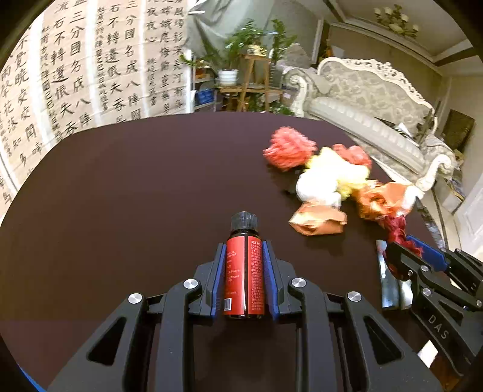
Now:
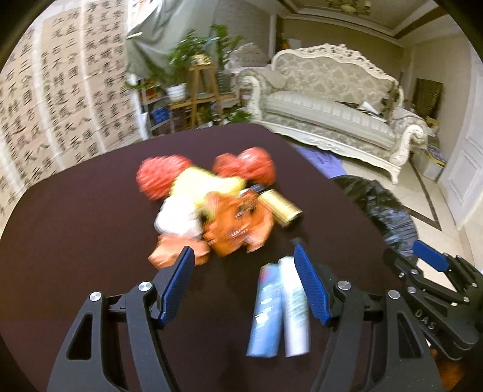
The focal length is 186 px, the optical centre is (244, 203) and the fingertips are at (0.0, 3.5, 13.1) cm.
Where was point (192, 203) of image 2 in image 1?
[333, 178]
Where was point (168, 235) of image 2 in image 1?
[311, 203]
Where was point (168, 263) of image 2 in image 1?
[319, 228]
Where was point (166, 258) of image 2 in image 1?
[316, 223]
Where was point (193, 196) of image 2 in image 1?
[336, 173]
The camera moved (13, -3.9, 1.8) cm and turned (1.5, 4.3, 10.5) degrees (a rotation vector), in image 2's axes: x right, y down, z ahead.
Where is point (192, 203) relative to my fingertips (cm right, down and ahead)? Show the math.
In image 1: (333, 178)
Lens distortion: too large to triangulate
Depth ≈ 17.7 cm
Right of the camera ≈ -5.1 cm
Down from the camera ≈ 0.0 cm
Offset = (right, down, depth) - fingertips = (-5.1, 0.0, 17.7) - (0.0, 3.5, 13.1) = (-5.1, -3.5, 4.6) cm
Is that point where the fingertips would close? no
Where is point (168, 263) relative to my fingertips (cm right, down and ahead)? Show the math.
In image 1: (319, 228)
Lens distortion: too large to triangulate
Depth ≈ 15.2 cm
Right of the camera ≈ -6.9 cm
Down from the camera ≈ 5.4 cm
Offset = (right, down, depth) - fingertips = (-6.9, 5.4, 15.2) - (0.0, 3.5, 13.1) = (-6.9, 1.9, 2.1) cm
Is that point where the fingertips would close? no
